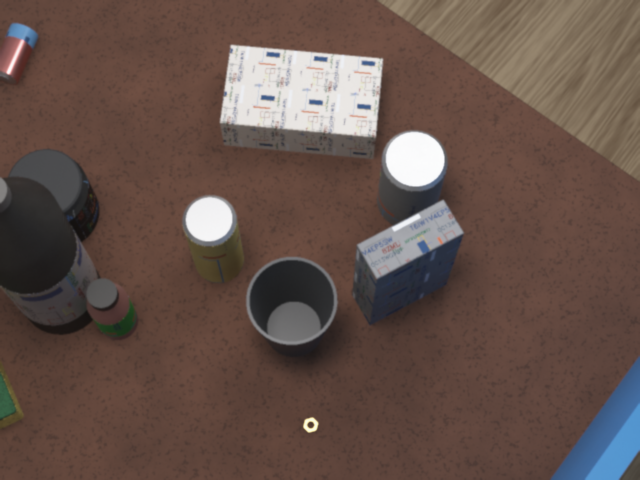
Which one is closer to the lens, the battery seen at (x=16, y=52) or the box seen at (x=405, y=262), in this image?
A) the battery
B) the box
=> B)
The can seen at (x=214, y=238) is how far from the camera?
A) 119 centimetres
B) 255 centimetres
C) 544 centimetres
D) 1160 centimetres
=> A)
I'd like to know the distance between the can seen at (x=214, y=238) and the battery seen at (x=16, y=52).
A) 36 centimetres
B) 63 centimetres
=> A)
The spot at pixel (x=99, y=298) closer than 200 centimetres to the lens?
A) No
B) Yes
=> B)
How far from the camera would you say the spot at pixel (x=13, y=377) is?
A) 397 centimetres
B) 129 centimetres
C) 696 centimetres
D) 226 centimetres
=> B)
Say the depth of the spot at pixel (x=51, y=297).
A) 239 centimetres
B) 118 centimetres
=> B)
